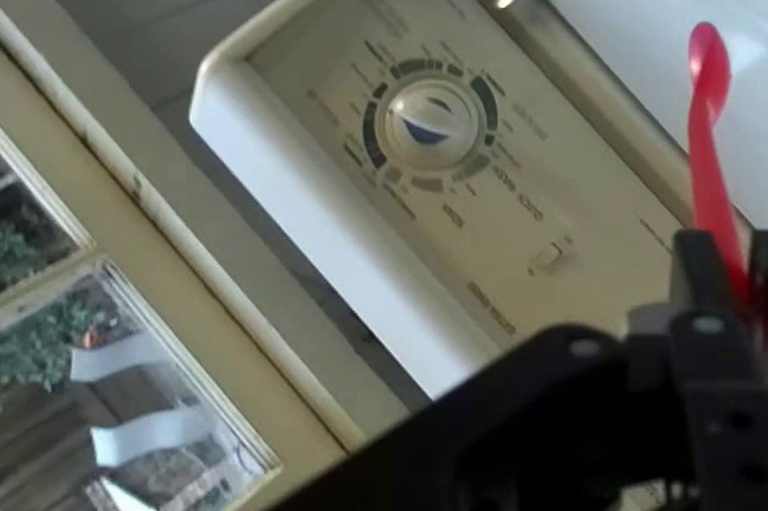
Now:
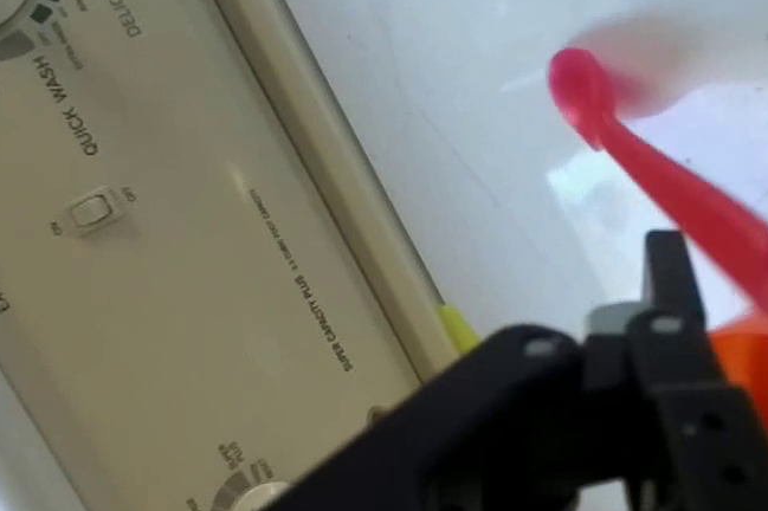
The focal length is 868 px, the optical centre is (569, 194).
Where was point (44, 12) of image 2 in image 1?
[490, 138]
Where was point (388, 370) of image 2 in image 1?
hidden
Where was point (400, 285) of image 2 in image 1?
hidden
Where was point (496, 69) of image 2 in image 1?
out of view
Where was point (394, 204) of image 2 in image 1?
[736, 203]
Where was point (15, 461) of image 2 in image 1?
hidden
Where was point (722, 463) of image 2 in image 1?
on the gripper
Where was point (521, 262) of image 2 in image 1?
out of view
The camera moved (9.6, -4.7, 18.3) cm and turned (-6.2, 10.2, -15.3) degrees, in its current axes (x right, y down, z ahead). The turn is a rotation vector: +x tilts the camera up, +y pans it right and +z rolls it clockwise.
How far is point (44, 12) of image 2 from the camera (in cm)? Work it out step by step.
In image 1: (490, 138)
Lens distortion: small
With the camera's turn undone = (490, 138) rotated by (6.2, -10.2, 15.3) degrees = (361, -1)
Disparity in x = 361 - 44 = 317 px
Pixels from centre = 361 - 569 = -208 px
Depth = (focal length * move right - pixels from centre * move ahead) / disparity = (868 * 9.6 - (-208) * 18.3) / 317 = (8332.8 - (-3806.4)) / 317 = 12139.2 / 317 = 38.3 cm
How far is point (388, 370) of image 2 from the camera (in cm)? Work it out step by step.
In image 1: hidden, so can't triangulate
Depth by eye ~ 43.4 cm
